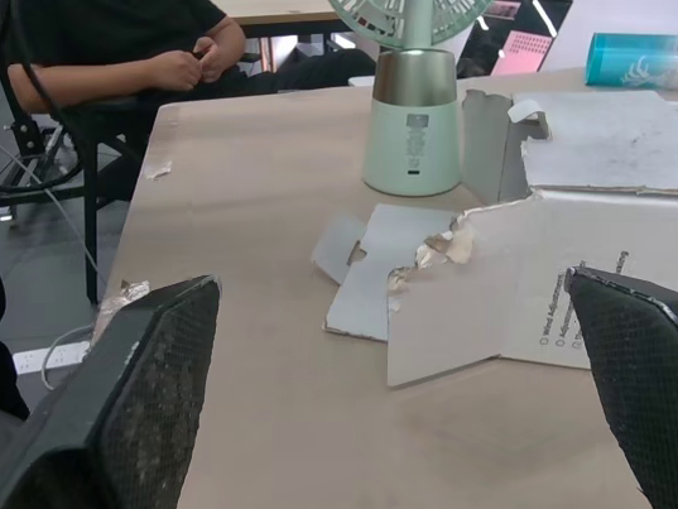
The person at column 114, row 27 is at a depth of 104.4 centimeters.
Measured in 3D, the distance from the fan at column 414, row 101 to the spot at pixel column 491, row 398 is 22.3 centimeters.
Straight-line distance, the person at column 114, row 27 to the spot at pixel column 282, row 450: 111.6 centimeters.
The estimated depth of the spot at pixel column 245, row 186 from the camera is 40.6 centimeters.
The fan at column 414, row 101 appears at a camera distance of 35.2 centimeters.
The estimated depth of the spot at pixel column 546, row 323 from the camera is 21.4 centimeters.
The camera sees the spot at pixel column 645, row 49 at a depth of 59.0 centimeters.
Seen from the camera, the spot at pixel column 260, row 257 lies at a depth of 31.2 centimeters.
